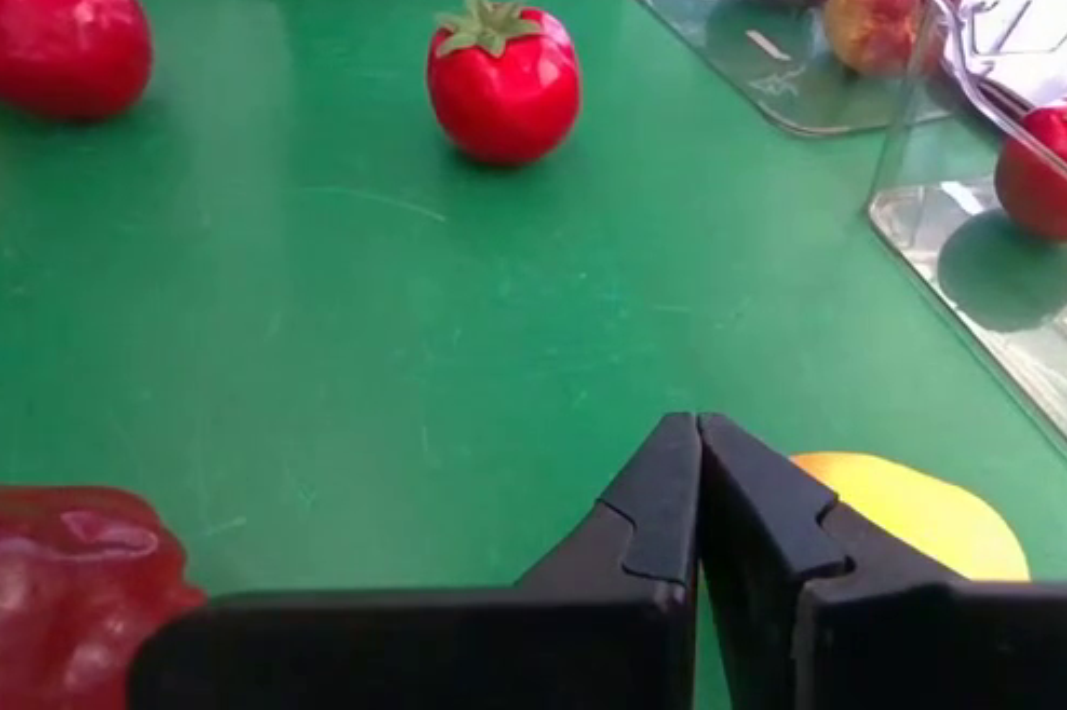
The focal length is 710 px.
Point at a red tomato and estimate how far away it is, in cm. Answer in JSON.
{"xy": [504, 61], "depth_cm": 27.8}
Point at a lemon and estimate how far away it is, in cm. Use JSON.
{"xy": [916, 506], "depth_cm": 16.5}
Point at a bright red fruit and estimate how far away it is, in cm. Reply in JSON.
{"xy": [44, 31], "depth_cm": 26.4}
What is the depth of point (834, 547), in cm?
6.4
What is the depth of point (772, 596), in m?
0.066
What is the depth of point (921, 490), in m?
0.171
